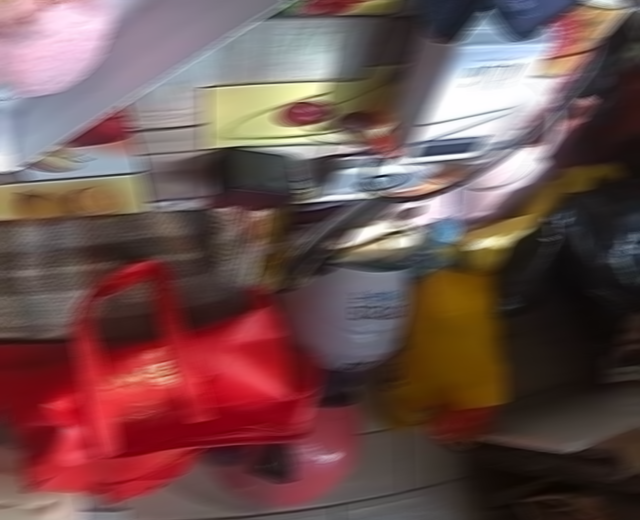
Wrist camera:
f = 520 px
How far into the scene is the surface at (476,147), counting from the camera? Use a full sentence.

Looking through the camera, the surface at (476,147) is about 375 mm away.

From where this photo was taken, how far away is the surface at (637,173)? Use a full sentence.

The surface at (637,173) appears at a camera distance of 867 mm.

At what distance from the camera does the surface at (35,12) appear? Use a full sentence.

In this image, the depth of the surface at (35,12) is roughly 159 mm.

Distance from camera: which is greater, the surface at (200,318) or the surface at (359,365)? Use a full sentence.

Comparing how far the surface at (200,318) and the surface at (359,365) are from the camera, the farther is the surface at (359,365).

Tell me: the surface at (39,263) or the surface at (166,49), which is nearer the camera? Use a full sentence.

The nearer to the camera, of the surface at (39,263) and the surface at (166,49), is the surface at (166,49).

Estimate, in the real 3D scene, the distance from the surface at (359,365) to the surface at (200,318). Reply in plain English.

Straight-line distance, the surface at (359,365) to the surface at (200,318): 286 mm.

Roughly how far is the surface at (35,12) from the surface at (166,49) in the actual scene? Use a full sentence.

The direct distance between the surface at (35,12) and the surface at (166,49) works out to 68 mm.

